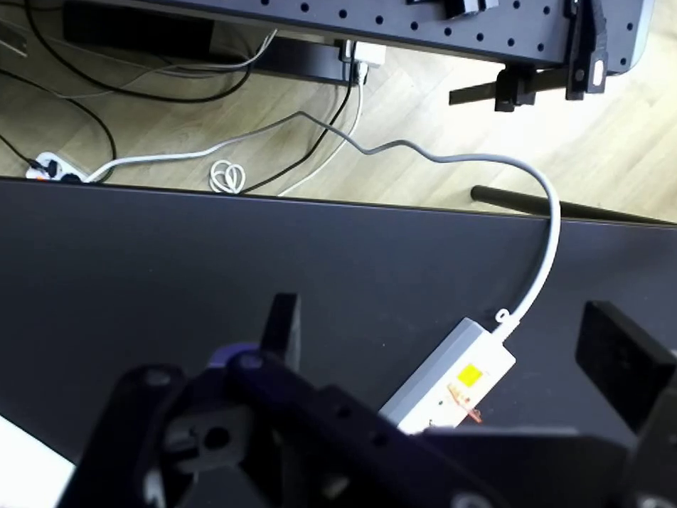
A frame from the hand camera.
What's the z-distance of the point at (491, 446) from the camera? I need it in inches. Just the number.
3.6
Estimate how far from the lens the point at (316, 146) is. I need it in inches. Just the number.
49.5
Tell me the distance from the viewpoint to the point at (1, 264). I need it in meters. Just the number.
0.393
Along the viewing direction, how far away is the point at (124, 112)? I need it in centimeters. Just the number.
111.4
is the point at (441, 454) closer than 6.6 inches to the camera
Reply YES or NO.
YES
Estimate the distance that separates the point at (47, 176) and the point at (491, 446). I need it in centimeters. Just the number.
119.8
